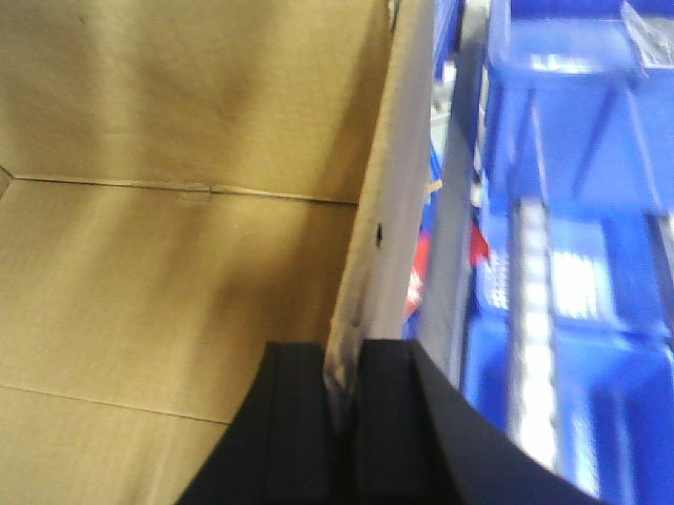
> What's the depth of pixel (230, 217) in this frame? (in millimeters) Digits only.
336
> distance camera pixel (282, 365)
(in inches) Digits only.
3.9
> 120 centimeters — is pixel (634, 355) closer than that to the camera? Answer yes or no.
Yes.
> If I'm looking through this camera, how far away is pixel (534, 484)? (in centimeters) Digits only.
6.5
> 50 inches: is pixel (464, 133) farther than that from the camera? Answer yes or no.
No.
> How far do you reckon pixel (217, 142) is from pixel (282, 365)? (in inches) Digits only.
9.1
